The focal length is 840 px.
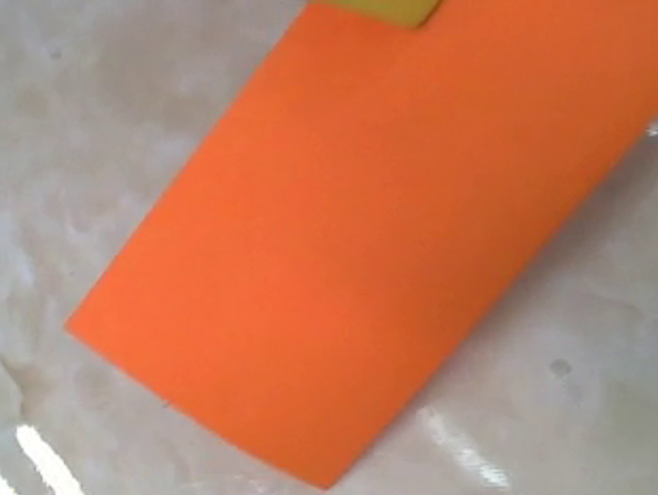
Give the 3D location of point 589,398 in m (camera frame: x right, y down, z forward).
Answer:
(0.080, 0.047, 0.256)

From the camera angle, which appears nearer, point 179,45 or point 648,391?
point 648,391

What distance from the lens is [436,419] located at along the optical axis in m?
0.264

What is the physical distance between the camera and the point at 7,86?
33.4 centimetres

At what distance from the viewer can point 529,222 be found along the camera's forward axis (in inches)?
9.11

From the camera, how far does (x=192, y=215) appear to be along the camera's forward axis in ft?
0.769

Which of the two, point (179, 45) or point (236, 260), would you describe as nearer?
point (236, 260)

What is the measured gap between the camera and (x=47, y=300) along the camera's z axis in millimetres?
304

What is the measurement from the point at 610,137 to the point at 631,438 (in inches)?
3.65

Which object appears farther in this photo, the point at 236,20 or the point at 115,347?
the point at 236,20

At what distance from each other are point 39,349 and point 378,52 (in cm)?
16.6

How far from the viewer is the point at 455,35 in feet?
0.711

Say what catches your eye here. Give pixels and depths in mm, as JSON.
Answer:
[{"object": "paper", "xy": [400, 224], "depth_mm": 231}]

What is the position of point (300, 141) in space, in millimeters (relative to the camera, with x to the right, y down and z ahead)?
(-8, -29, 226)

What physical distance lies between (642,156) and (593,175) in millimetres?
57

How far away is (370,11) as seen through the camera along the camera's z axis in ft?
0.666

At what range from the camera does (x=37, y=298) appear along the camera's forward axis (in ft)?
1.002

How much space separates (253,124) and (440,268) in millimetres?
66
